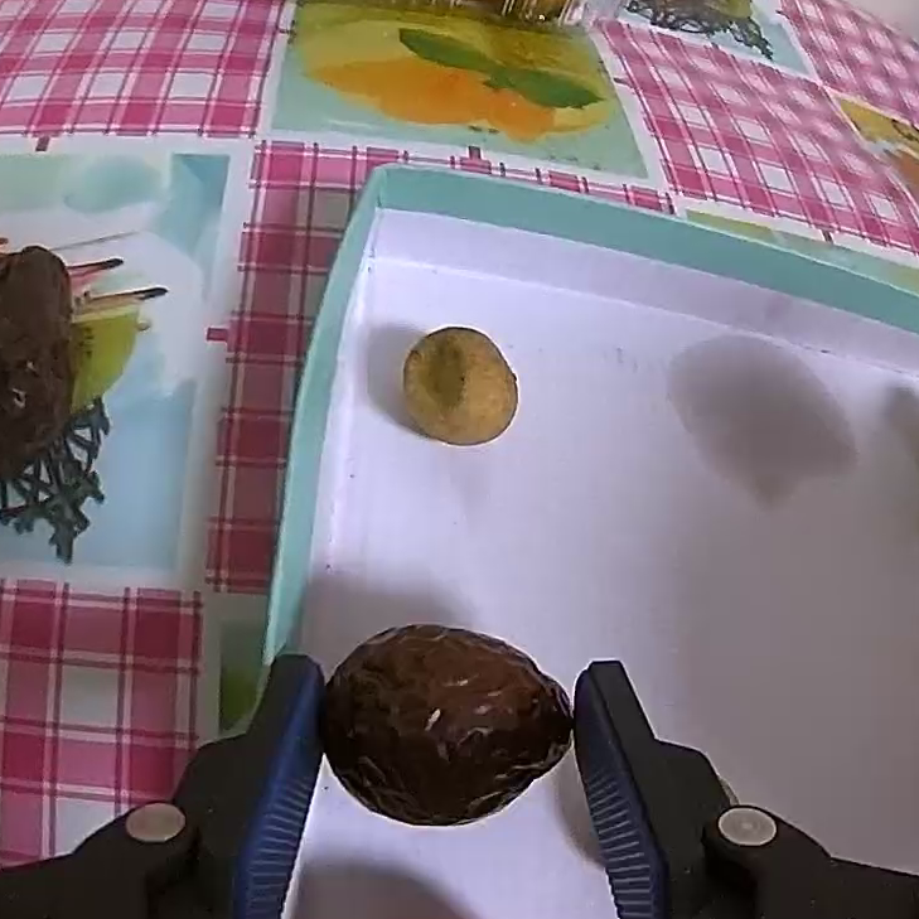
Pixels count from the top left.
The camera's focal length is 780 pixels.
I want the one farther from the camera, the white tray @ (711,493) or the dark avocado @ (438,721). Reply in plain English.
Between the white tray @ (711,493) and the dark avocado @ (438,721), the greater distance from the camera belongs to the white tray.
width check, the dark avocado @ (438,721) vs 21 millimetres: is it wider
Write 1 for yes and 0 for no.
1
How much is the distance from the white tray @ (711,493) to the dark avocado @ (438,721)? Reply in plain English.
The white tray @ (711,493) and the dark avocado @ (438,721) sit about 103 millimetres from each other.
